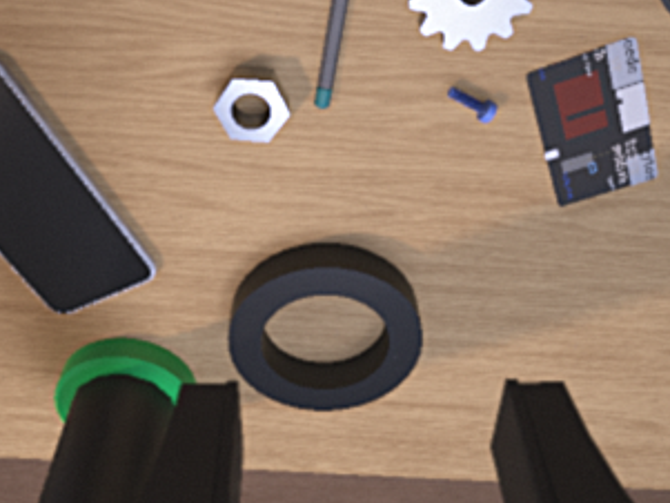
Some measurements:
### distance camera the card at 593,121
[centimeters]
Approximately 38.8 cm.

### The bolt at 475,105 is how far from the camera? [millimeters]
Approximately 373 mm.

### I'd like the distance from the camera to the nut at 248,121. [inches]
Approximately 14.7 in.

